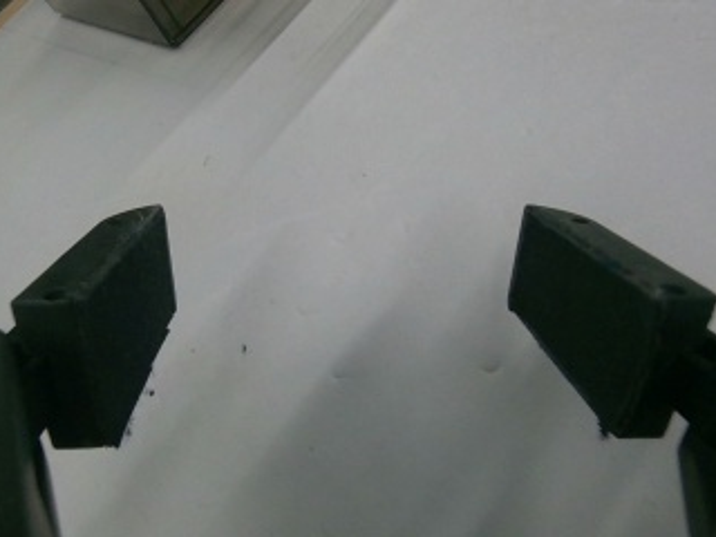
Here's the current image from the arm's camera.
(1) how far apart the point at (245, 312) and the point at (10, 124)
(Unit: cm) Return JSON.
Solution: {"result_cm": 20.0}
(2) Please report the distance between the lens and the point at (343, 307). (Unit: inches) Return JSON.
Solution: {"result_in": 5.2}
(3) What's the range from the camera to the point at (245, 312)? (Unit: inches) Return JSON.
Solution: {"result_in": 5.5}
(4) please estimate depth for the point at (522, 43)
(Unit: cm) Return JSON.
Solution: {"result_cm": 15.9}
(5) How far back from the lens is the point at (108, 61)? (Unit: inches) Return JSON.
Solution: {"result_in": 9.4}
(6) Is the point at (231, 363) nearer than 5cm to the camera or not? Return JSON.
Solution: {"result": false}
